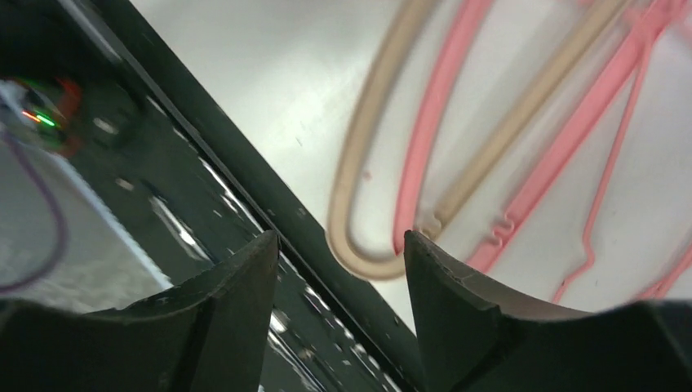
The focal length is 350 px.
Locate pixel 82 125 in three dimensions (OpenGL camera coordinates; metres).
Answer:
(-0.242, 0.066, -0.322)

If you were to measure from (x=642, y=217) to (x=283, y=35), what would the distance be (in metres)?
0.287

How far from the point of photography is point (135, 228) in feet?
1.100

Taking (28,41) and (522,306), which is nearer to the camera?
(522,306)

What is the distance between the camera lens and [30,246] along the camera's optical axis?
14.81 inches

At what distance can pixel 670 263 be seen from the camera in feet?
0.785

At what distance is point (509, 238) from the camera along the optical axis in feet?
0.854

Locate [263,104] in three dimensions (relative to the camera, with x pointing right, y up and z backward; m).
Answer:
(-0.065, 0.075, -0.286)

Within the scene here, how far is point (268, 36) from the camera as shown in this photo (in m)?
0.273

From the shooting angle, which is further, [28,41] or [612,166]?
[28,41]

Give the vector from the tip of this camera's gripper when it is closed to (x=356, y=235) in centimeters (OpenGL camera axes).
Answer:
(1.1, -1.5, -14.1)

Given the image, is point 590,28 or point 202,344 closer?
point 202,344

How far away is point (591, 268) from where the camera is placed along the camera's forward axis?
25.2 centimetres

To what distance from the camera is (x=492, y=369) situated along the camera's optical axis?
2.45 inches

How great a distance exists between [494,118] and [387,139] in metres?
0.077

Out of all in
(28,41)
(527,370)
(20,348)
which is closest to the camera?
(20,348)

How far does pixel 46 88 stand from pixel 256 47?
20.2cm

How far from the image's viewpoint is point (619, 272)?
0.813 ft

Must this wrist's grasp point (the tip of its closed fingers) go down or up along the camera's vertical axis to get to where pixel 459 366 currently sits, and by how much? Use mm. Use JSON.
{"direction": "down", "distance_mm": 21}

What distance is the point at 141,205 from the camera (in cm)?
32.9

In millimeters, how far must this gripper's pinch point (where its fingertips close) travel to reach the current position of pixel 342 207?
138

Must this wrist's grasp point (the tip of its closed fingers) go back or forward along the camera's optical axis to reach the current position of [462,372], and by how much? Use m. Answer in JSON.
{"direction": "back", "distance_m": 0.072}

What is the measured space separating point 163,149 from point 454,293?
11.98 inches

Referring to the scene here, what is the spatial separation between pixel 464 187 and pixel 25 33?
35.9 cm

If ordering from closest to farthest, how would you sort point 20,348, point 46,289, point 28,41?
point 20,348 < point 28,41 < point 46,289

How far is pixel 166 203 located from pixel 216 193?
2.05 inches

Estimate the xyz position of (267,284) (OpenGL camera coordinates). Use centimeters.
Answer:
(-2.8, -3.2, -12.8)
